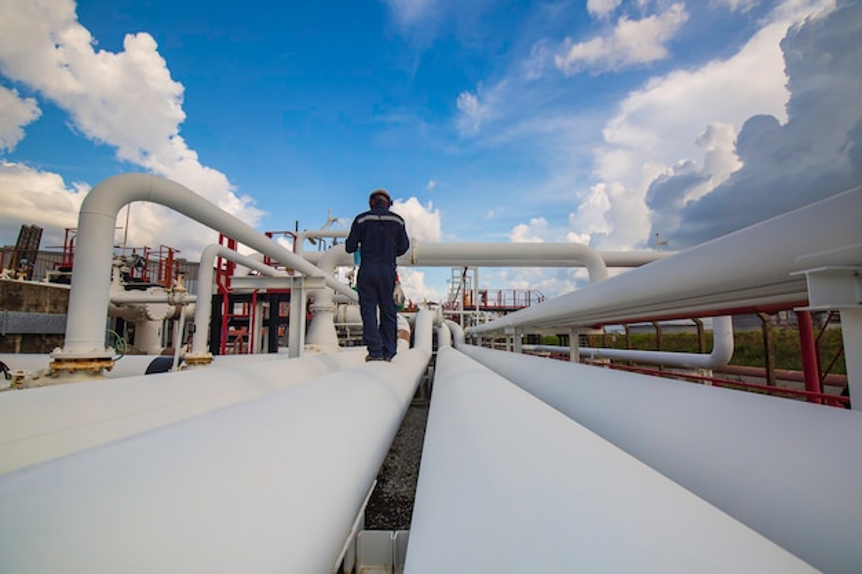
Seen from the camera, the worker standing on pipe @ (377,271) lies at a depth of 467 centimetres.
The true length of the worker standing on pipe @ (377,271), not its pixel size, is 175 centimetres.
